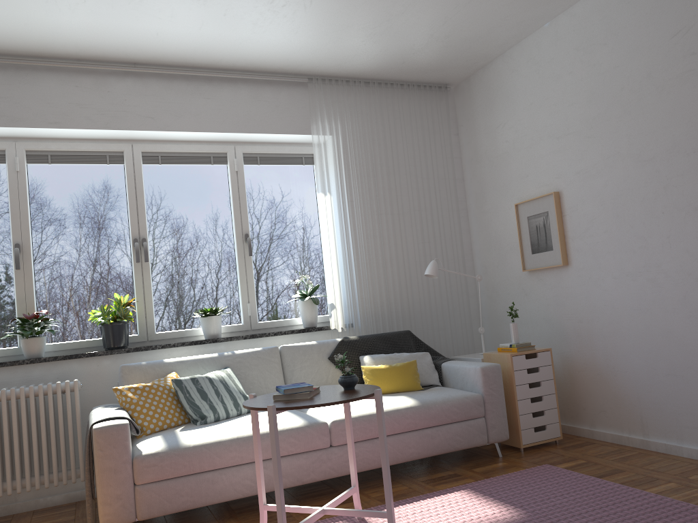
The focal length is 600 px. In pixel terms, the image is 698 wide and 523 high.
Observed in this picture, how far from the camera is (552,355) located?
162 inches

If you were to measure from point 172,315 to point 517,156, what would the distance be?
9.41ft

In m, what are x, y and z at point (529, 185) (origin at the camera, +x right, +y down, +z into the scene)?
(1.36, -0.65, 4.54)

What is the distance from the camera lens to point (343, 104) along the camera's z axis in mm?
4806

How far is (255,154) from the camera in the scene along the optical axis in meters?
4.83

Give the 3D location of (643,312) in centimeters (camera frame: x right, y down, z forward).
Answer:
(179, 25, 369)

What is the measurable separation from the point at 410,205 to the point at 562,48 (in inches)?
63.4

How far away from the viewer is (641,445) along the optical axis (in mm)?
3749

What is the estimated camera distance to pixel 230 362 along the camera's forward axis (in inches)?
157

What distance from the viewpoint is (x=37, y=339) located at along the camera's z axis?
3895mm

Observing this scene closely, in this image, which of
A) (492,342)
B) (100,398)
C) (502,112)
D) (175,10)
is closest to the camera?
(175,10)

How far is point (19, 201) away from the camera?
4.11 m

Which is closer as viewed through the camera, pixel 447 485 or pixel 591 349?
pixel 447 485

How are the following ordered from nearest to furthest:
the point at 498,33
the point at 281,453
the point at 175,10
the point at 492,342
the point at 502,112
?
the point at 281,453 → the point at 175,10 → the point at 498,33 → the point at 502,112 → the point at 492,342

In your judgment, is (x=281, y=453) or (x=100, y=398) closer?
(x=281, y=453)

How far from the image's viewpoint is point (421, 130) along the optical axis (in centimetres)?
507

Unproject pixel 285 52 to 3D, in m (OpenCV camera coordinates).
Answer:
(-0.45, -1.56, 4.31)

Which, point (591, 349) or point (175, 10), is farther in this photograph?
point (591, 349)

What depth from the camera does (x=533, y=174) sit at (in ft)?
14.8

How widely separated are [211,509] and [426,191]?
2968mm

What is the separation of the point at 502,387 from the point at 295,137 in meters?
2.47

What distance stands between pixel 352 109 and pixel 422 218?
3.49 ft

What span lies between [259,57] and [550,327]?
289 centimetres
